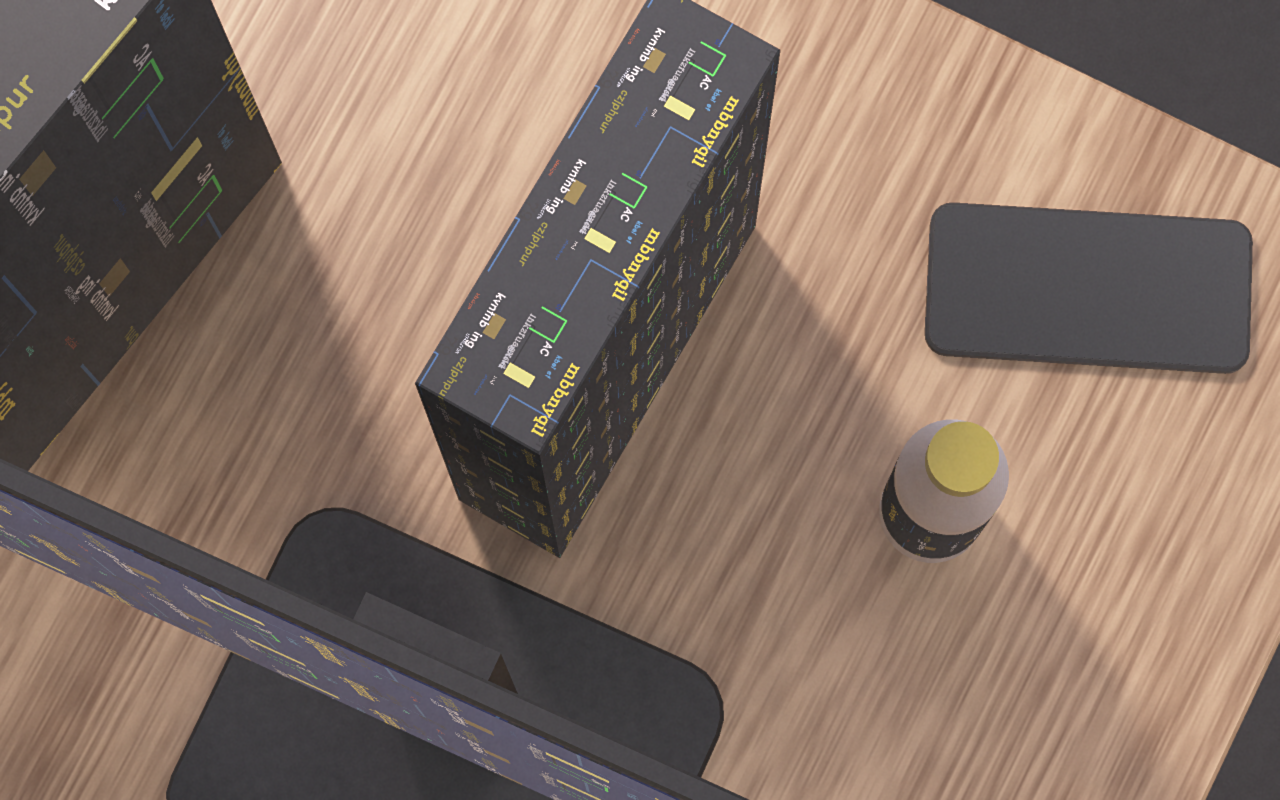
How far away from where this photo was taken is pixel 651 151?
3.823ft

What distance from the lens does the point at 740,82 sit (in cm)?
117.1

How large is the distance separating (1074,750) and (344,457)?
1.192 ft

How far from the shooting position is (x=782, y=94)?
57.35 inches

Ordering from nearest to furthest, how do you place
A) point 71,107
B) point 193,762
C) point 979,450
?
1. point 71,107
2. point 979,450
3. point 193,762

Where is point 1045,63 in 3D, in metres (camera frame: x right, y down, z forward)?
(0.194, -0.161, 1.459)

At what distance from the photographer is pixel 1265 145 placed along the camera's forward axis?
7.490ft

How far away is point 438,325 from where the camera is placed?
4.709ft

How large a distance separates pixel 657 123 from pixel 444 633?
212mm

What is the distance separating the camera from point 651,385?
54.51 inches

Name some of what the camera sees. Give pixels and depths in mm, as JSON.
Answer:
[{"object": "phone", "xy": [1089, 288], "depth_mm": 1430}, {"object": "bottle", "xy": [943, 490], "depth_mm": 1281}]

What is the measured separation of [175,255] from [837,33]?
33.3cm

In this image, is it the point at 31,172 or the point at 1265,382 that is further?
the point at 1265,382

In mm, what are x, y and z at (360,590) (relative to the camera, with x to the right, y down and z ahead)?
(-128, 88, 1401)

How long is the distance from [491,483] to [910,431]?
9.03 inches

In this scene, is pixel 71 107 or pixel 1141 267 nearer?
pixel 71 107

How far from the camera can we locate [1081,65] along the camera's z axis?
2295 mm

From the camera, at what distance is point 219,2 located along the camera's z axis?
1466mm
